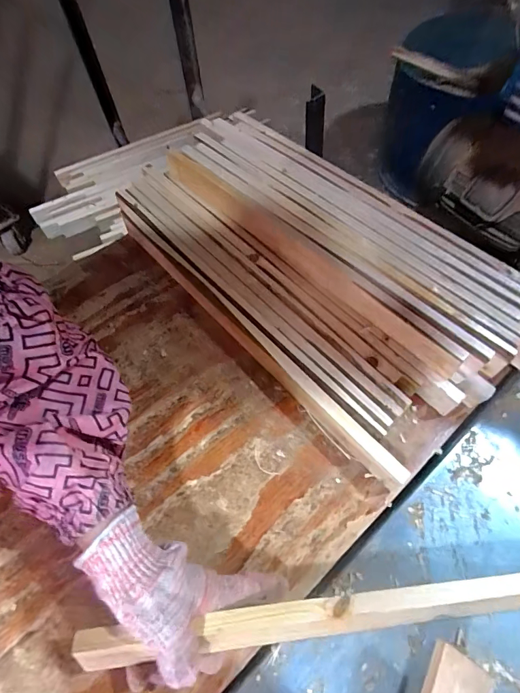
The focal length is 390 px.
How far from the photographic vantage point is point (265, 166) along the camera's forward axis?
21.06 inches

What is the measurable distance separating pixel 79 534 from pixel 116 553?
34mm

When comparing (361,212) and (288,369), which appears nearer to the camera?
(288,369)

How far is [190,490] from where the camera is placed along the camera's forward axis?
1.328 ft

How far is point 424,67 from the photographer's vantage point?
1352mm

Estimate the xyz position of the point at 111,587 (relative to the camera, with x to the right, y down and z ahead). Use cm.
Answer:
(-10.9, 17.7, 28.5)

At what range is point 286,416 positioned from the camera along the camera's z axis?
0.443 meters

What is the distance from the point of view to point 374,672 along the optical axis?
13.41 inches

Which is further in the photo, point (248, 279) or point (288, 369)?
point (248, 279)

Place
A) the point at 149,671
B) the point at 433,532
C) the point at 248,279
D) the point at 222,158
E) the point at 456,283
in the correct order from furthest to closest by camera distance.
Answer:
the point at 222,158 → the point at 248,279 → the point at 456,283 → the point at 433,532 → the point at 149,671

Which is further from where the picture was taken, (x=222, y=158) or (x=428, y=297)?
(x=222, y=158)

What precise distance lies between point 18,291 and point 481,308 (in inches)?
17.49

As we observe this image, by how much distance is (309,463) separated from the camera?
41.6cm

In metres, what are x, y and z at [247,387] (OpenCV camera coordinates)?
(-0.015, 0.049, 0.459)

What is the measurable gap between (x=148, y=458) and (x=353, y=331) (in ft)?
0.886

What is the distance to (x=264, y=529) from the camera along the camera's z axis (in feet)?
1.265

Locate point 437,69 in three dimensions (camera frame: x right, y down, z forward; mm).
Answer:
(625, -975, 1364)

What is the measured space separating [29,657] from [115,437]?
0.690ft

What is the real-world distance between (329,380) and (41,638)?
360 millimetres

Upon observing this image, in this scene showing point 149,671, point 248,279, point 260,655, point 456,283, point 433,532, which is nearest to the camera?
point 149,671

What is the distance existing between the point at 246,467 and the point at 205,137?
47.4 centimetres

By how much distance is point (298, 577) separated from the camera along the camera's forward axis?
1.204 feet

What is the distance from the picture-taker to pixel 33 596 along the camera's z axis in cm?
35.9
